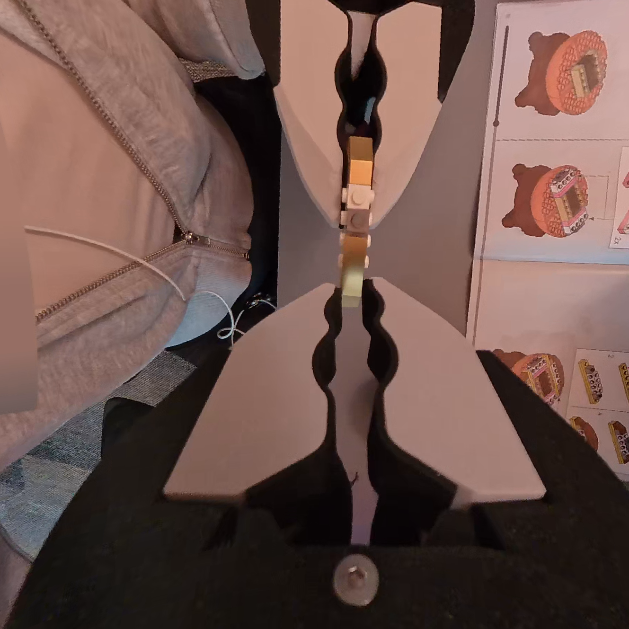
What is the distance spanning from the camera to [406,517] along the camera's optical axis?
1.245 ft

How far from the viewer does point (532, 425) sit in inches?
2.75

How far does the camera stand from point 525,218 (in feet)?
0.974

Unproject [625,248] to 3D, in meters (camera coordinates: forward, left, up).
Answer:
(0.277, -0.249, 0.052)

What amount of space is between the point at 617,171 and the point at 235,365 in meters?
0.338

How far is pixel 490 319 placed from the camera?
0.328m

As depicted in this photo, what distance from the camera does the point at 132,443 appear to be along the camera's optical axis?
7.5 centimetres

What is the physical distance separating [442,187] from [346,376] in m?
0.200

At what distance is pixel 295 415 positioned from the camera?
7.8 centimetres

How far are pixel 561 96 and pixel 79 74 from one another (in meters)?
0.330

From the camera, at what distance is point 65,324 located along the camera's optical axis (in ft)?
0.800

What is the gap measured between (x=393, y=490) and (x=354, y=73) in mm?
182

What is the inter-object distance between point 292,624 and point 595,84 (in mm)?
378

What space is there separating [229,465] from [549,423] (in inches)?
2.42

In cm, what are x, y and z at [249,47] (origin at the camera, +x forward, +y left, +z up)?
(28.8, 4.5, 19.5)

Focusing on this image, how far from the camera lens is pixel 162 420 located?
0.080 meters

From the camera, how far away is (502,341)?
1.078ft

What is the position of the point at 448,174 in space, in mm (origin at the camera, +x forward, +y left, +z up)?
(316, -117, 119)
